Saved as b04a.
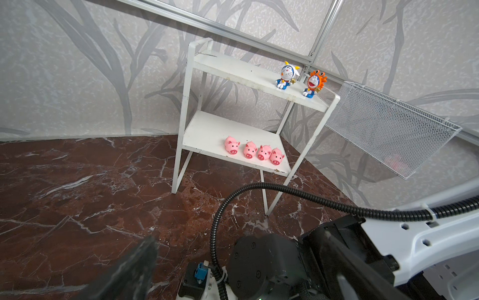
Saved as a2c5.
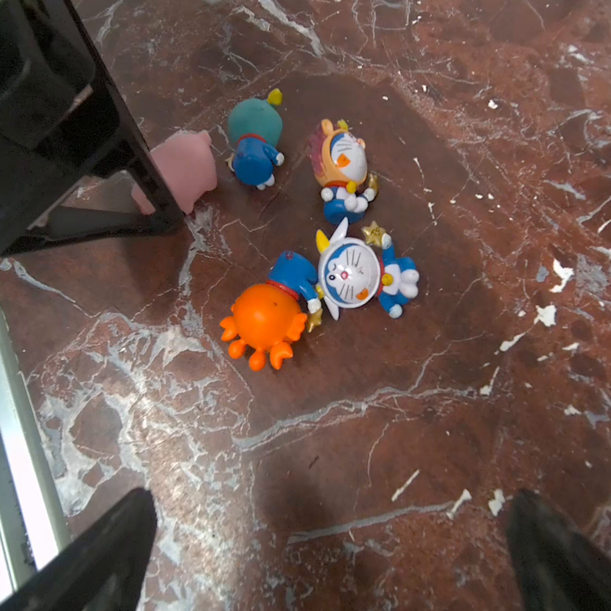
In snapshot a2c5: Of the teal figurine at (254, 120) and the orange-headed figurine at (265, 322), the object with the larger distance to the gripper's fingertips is the teal figurine.
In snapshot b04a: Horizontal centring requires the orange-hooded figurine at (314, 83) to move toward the left.
